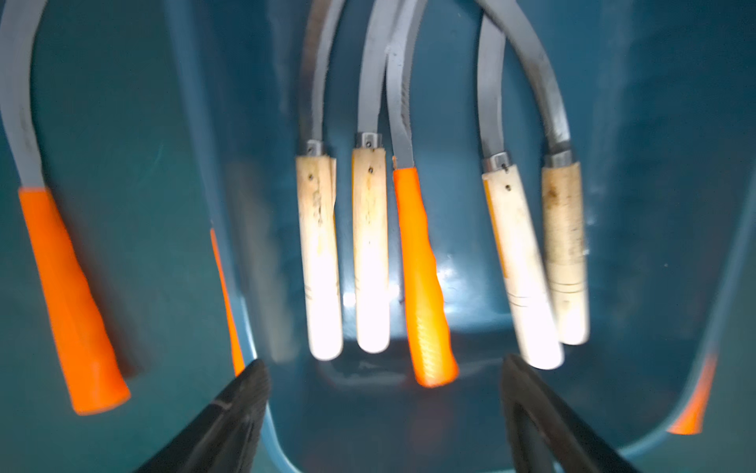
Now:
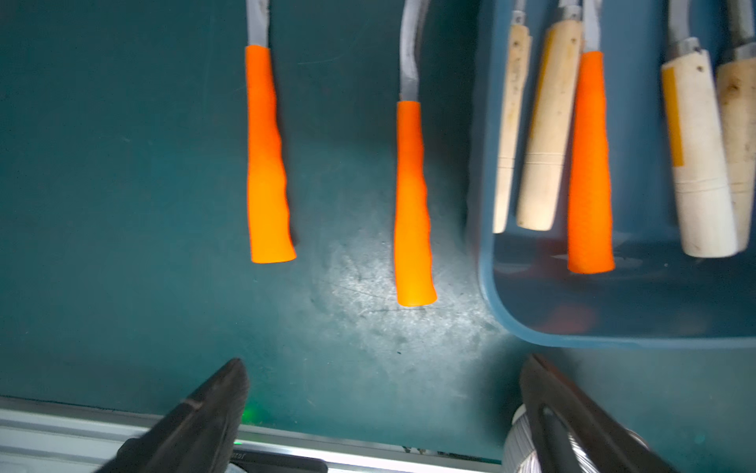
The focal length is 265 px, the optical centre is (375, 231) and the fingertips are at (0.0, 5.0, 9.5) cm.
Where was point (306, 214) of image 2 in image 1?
[140, 343]
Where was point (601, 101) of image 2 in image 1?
[421, 220]
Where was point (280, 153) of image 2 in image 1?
[90, 294]
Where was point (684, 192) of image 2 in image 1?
[512, 302]
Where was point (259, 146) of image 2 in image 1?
[59, 297]
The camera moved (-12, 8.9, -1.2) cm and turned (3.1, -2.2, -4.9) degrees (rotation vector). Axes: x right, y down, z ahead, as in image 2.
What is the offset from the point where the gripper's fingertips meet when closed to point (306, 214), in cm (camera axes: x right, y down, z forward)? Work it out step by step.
In image 1: (140, 343)
Lens distortion: small
With the camera's turn undone = (140, 343) rotated by (-3.1, 2.2, 4.9) degrees = (144, 336)
Parallax in x = 144 - 306 = -162 px
Pixels from centre = 144 - 375 = -231 px
Depth = (focal length * move right - pixels from centre * move ahead) / parallax = (265 * (-12) - (-231) * (-1.2)) / (-162) = (-3180 - 277.2) / (-162) = -3457.2 / (-162) = 21.3 cm
Right of the camera: about -5.5 cm
Down from the camera: about -1.2 cm
From the fingertips = (right, down, depth) - fingertips = (-5.5, -1.2, 21.3) - (0.0, 5.0, 9.5) = (-5.5, -6.2, 11.8) cm
Between the fingers? no
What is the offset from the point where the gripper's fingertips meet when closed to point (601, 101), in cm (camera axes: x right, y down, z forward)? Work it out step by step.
In image 1: (421, 220)
Lens distortion: small
With the camera's turn undone = (421, 220) rotated by (-3.1, 2.2, 4.9) degrees = (432, 239)
Parallax in x = 432 - 601 = -169 px
Pixels from centre = 432 - 375 = 57 px
Depth = (focal length * move right - pixels from centre * move ahead) / parallax = (265 * (-12) - 57 * (-1.2)) / (-169) = (-3180 - (-68.4)) / (-169) = -3111.6 / (-169) = 18.4 cm
Right of the camera: about 15.8 cm
Down from the camera: about -8.4 cm
From the fingertips = (right, down, depth) - fingertips = (15.8, -8.4, 18.4) - (0.0, 5.0, 9.5) = (15.8, -13.4, 8.9) cm
Between the fingers? no
